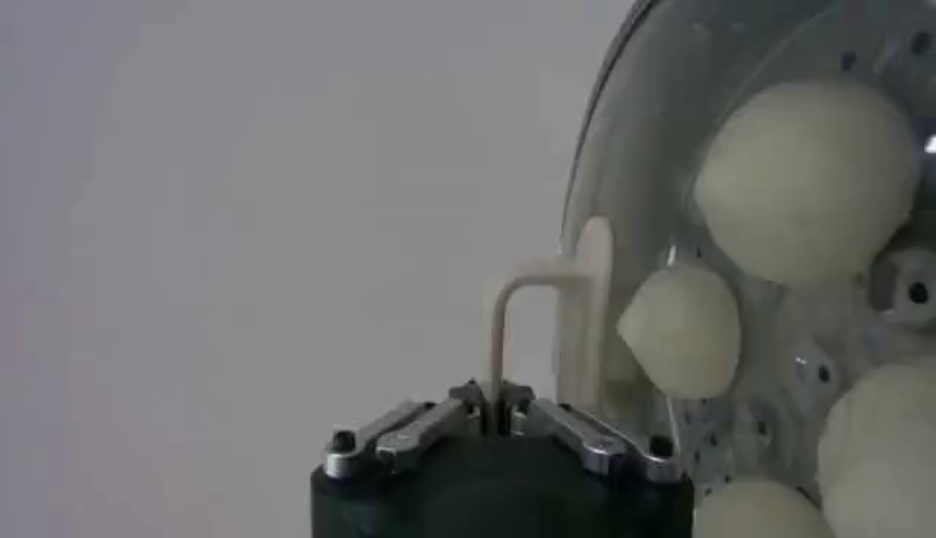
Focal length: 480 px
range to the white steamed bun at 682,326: 0.252 m.
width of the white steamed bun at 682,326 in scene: 0.059 m.
